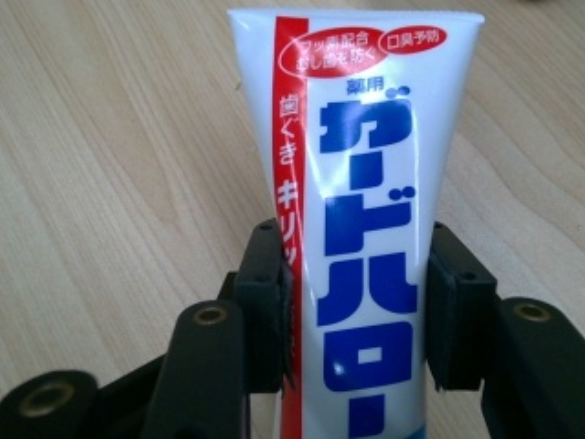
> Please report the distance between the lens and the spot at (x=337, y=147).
I'd say 7cm.
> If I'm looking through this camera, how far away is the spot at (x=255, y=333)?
Approximately 7cm.
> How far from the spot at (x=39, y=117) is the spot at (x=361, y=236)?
Around 14cm.
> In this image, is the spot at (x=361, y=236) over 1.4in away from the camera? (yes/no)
Yes
